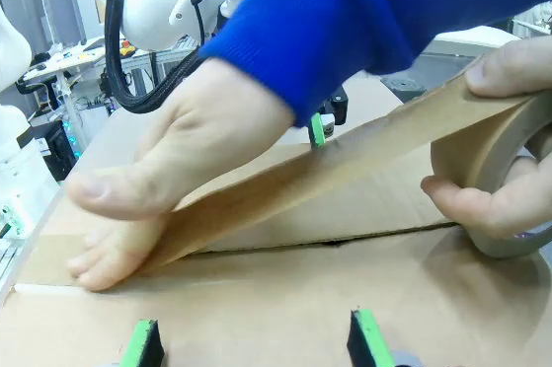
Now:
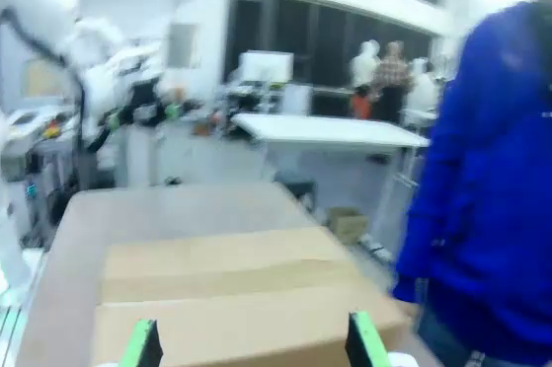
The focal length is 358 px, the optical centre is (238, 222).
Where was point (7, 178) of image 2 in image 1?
[85, 102]
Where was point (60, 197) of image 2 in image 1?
hidden
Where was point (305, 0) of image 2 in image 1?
out of view
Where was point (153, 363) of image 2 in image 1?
on the gripper
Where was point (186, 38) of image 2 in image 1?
out of view
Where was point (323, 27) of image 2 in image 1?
out of view
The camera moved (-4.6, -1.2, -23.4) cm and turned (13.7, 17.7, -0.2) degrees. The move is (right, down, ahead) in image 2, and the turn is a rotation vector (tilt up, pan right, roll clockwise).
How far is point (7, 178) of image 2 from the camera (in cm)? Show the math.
Same point in image 1: (85, 102)
Lens distortion: too large to triangulate
Estimated depth ≈ 200.2 cm
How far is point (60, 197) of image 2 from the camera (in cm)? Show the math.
Same point in image 1: hidden, so can't triangulate
Estimated depth ≈ 224.9 cm
